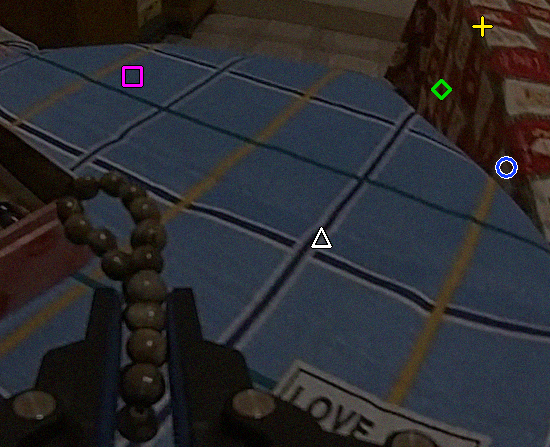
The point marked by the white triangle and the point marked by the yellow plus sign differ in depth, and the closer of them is the point marked by the white triangle.
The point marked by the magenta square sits 41.1 cm from the camera.
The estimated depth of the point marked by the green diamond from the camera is 96.2 cm.
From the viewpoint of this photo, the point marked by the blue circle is 47.6 cm away.
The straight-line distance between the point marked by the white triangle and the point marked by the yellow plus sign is 56.4 cm.
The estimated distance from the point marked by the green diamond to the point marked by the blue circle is 53.6 cm.
